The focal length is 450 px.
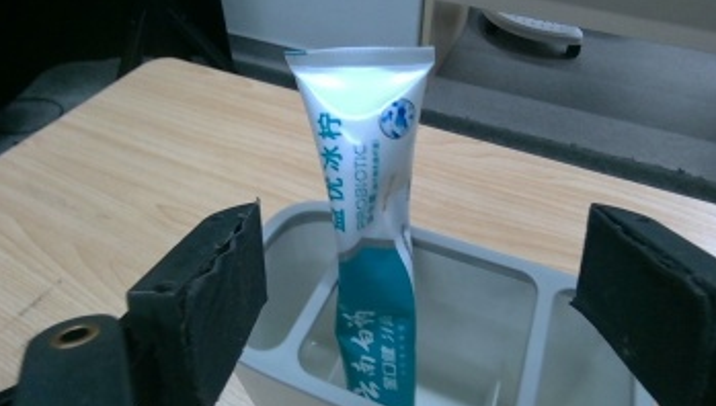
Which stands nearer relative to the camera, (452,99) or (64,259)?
(64,259)

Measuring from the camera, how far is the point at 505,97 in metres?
1.492

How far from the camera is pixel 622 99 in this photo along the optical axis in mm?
1481

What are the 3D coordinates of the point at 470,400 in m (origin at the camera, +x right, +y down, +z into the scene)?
(0.062, 0.108, 0.239)

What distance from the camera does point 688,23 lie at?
41.16 inches

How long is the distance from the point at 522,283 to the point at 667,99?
1.704 metres

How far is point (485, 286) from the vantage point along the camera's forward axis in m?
0.181

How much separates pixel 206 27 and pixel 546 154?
1.069 meters

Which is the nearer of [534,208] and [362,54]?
[362,54]

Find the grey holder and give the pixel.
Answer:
[526, 294]

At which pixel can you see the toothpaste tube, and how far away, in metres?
(366, 201), 0.147 metres

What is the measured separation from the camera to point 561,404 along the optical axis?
0.199m

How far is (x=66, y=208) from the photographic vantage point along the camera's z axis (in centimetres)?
35.1

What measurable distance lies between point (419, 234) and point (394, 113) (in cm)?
6.5

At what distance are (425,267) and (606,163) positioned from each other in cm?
129.0

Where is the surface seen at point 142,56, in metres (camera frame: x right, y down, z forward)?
(-0.627, -0.429, 1.335)

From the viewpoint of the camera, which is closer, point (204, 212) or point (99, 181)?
point (204, 212)

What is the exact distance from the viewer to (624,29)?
3.664ft

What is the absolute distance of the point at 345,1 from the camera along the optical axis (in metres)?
1.354
